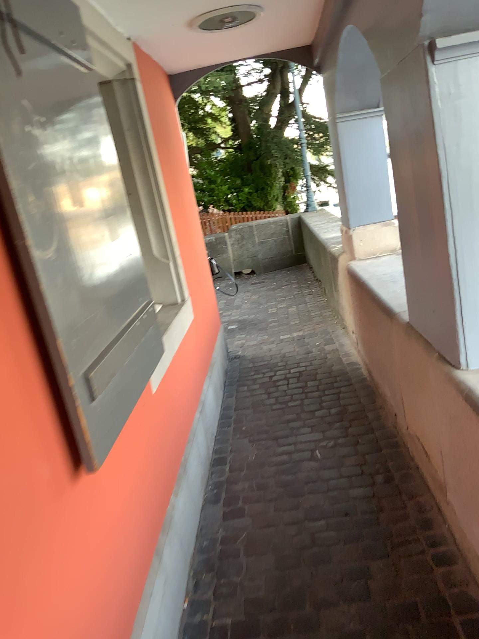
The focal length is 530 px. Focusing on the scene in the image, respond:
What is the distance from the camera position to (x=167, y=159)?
10.9 feet

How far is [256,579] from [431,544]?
653mm

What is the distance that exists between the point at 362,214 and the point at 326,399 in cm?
133

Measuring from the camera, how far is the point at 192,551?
215cm

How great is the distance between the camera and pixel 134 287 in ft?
6.17

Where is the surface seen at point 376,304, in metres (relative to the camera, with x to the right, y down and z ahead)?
(0.70, -0.07, 2.71)

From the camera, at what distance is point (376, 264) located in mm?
3307

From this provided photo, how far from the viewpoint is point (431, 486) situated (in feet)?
7.04

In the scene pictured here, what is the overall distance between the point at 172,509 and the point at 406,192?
1450mm

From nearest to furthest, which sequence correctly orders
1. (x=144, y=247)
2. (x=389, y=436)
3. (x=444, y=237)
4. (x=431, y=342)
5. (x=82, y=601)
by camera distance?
(x=82, y=601)
(x=444, y=237)
(x=431, y=342)
(x=144, y=247)
(x=389, y=436)

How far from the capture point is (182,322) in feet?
9.65

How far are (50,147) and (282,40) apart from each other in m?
2.54

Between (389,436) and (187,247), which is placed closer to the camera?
(389,436)

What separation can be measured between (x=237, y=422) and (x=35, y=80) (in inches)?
90.9

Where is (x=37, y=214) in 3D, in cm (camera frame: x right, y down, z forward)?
(-45, -23, 119)

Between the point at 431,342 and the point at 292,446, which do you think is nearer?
the point at 431,342

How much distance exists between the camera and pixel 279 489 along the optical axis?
8.04 ft

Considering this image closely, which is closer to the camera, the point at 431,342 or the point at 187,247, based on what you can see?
the point at 431,342

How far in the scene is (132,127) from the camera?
279cm

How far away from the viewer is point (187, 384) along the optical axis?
2.76m

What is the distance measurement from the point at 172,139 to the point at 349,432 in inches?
85.8

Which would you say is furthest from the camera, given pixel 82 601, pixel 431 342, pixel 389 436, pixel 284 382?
pixel 284 382

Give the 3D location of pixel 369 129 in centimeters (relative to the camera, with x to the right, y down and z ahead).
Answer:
(84, -123, 347)
